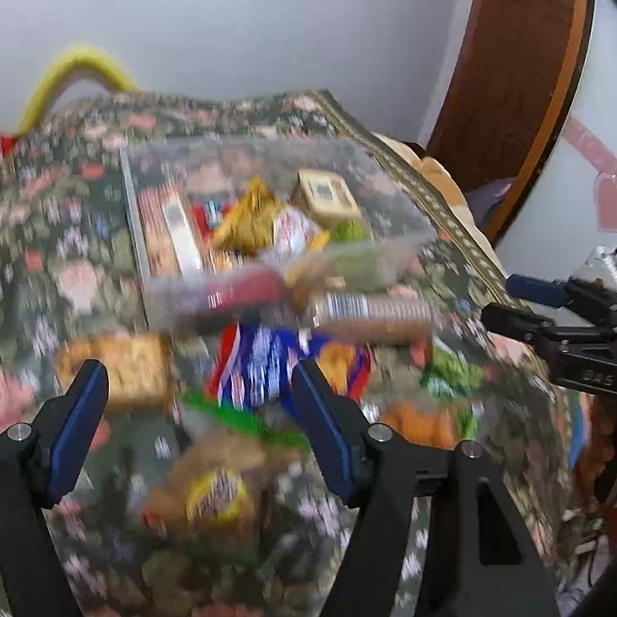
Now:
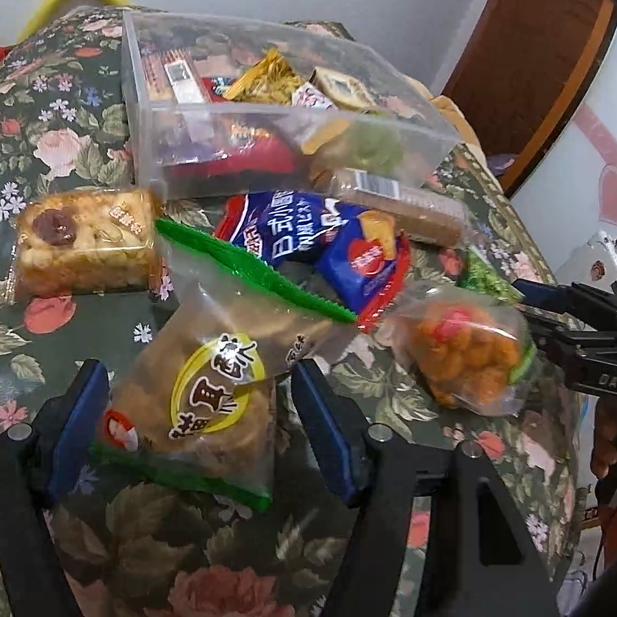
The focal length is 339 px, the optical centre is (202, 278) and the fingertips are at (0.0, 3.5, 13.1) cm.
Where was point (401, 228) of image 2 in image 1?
[367, 343]
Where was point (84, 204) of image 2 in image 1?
[109, 349]
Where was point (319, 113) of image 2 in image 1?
[297, 244]
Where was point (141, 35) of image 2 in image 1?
[139, 168]
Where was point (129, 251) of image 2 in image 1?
[148, 394]
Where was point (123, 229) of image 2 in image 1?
[142, 374]
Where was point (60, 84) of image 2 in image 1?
[71, 210]
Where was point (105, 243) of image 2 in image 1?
[129, 387]
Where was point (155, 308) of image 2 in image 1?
[170, 422]
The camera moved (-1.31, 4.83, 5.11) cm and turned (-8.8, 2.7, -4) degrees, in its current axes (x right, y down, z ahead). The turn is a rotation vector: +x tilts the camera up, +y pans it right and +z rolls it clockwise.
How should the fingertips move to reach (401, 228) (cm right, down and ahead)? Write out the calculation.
Match in image 1: (367, 343)
Lens distortion: too large to triangulate
Depth ≈ 18.5 cm
Right of the camera ≈ 12.6 cm
Down from the camera ≈ -3.1 cm
From the fingertips = (right, down, depth) - fingertips = (12.6, -3.1, 18.5) - (0.0, 3.5, 13.1) = (12.6, -6.6, 5.4) cm
Between the fingers? no
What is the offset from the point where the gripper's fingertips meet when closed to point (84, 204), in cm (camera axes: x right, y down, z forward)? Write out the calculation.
Match in image 1: (109, 349)
Lens distortion: too large to triangulate
Depth ≈ 16.3 cm
Right of the camera ≈ -6.0 cm
Down from the camera ≈ -3.8 cm
From the fingertips = (right, down, depth) - fingertips = (-6.0, -3.8, 16.3) - (0.0, 3.5, 13.1) = (-6.0, -7.3, 3.2) cm
Between the fingers? no
